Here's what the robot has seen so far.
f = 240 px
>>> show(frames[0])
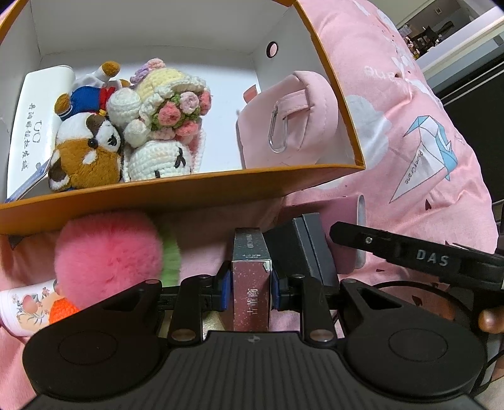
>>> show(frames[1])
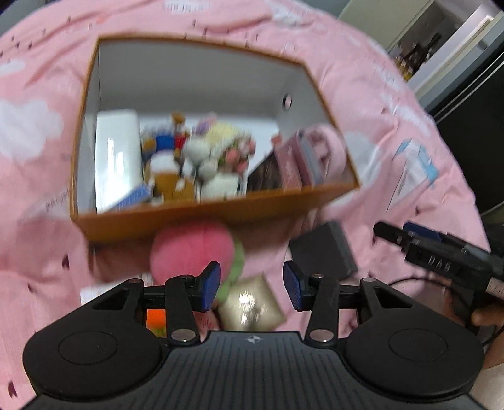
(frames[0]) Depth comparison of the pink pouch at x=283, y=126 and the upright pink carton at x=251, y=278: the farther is the pink pouch.
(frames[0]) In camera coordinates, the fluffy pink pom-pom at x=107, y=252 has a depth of 113 mm.
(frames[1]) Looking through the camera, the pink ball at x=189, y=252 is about 188 mm away.
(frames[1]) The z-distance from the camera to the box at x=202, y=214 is 197 mm.
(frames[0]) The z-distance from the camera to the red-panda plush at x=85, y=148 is 124 mm.
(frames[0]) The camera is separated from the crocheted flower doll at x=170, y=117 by 151 mm.
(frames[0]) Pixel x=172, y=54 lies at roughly 230 mm from the camera.
